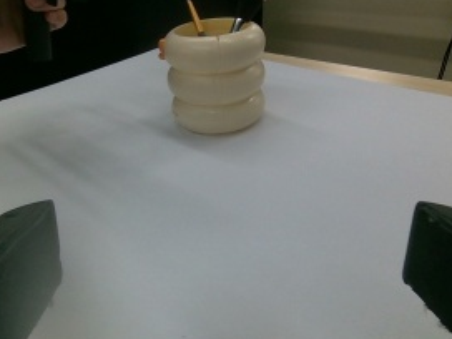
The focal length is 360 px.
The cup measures 9.5 cm across.
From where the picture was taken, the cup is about 34.2 cm away.
